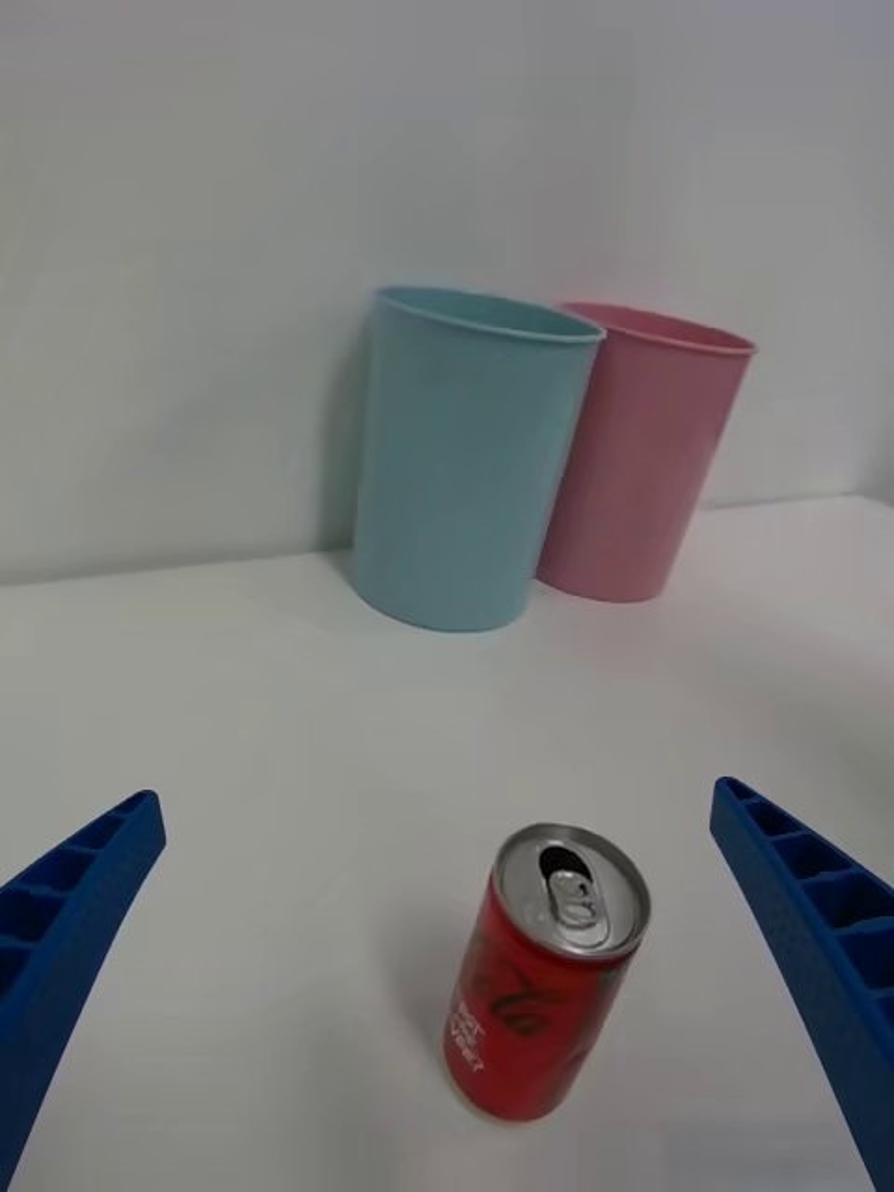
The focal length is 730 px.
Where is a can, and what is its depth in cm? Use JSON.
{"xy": [544, 1001], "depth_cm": 22.8}
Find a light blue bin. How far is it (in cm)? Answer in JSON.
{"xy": [464, 459], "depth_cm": 49.2}
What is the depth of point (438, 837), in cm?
38.0
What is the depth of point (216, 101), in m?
0.445
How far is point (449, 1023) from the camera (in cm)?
27.6
